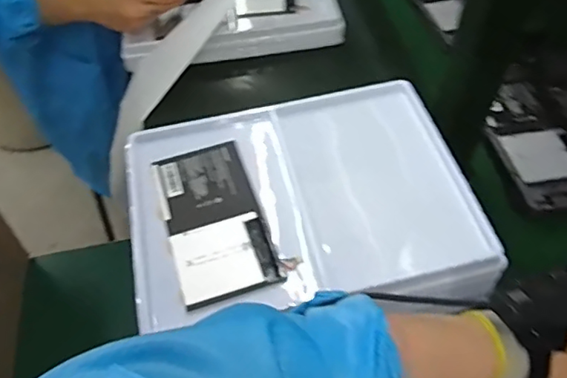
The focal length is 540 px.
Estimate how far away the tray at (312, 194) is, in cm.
53.9
